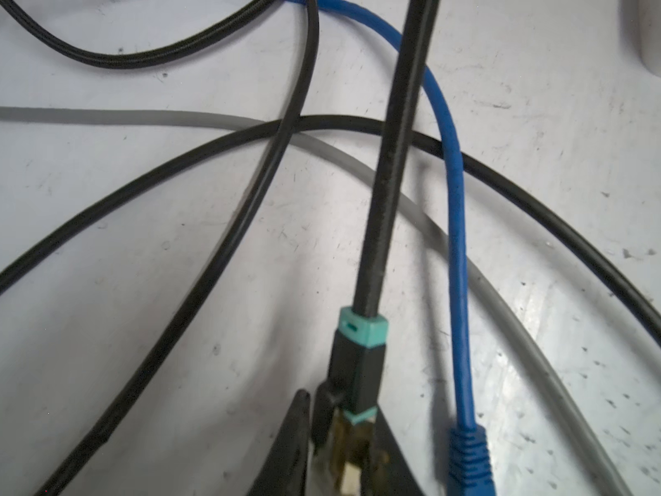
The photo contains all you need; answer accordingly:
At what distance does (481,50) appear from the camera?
5.70 inches

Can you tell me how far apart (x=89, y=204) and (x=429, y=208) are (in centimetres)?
16.1

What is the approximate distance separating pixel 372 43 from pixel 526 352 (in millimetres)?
156

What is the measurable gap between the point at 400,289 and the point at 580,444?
0.257ft

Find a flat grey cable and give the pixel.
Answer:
[65,115]

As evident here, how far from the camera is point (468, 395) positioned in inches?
3.79

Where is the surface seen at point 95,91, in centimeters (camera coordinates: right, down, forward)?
(-12.9, -8.0, 15.1)

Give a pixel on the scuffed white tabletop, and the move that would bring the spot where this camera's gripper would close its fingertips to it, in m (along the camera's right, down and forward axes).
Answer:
[108, 279], offset (-0.098, -0.036, 0.029)

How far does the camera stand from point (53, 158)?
14.2cm

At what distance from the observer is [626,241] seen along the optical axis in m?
0.12

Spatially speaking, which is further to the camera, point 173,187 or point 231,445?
point 173,187

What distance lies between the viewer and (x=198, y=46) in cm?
15.2

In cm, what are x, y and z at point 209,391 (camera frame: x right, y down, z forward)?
(-4.7, 5.2, 11.0)

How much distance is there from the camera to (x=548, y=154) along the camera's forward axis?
128 millimetres

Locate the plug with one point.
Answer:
(359,369)

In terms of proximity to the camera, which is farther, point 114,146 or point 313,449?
point 114,146

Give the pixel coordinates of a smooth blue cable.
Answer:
[458,257]

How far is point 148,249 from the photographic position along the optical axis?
0.415 feet

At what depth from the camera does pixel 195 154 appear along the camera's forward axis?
0.13m

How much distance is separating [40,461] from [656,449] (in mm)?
224

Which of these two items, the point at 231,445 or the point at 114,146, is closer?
the point at 231,445
